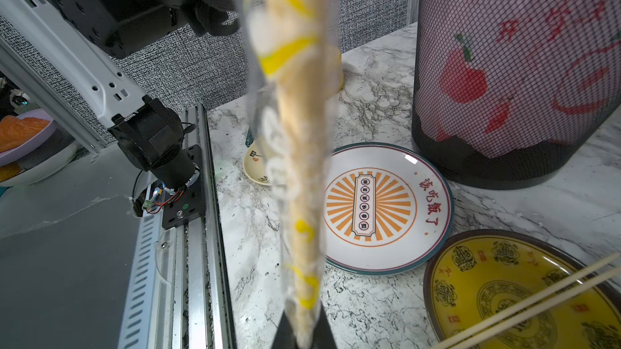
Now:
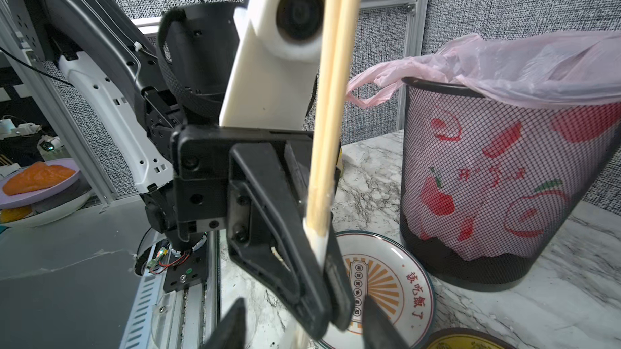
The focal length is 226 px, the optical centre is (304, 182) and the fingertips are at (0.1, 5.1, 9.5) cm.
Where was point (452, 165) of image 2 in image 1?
[491, 18]
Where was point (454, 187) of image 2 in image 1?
[491, 54]
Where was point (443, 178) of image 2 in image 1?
[474, 44]
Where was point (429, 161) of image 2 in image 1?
[456, 24]
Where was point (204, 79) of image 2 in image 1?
out of view
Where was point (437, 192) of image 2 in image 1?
[465, 69]
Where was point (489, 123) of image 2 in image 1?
out of view
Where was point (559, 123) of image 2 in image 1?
out of view
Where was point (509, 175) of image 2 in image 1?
[577, 17]
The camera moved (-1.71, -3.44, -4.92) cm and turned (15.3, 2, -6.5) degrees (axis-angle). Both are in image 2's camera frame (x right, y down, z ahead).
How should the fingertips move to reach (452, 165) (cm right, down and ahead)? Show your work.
Match in image 1: (491, 18)
Lens distortion: small, but non-square pixels can throw off triangulation
Depth: about 26.2 cm
Right of the camera: about 17.3 cm
Down from the camera: about -1.9 cm
Offset = (right, down, depth) - fingertips = (17.3, -1.9, 26.2) - (0.1, 5.1, 9.5) = (17.2, -7.0, 16.7) cm
Between the fingers? no
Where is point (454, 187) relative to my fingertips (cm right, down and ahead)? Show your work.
Match in image 1: (491, 54)
Lens distortion: small, but non-square pixels can throw off triangulation
Depth: about 27.1 cm
Right of the camera: about 18.2 cm
Down from the camera: about 0.5 cm
Offset = (right, down, depth) - fingertips = (18.2, 0.5, 27.1) - (0.1, 5.1, 9.5) = (18.1, -4.6, 17.6) cm
Between the fingers? no
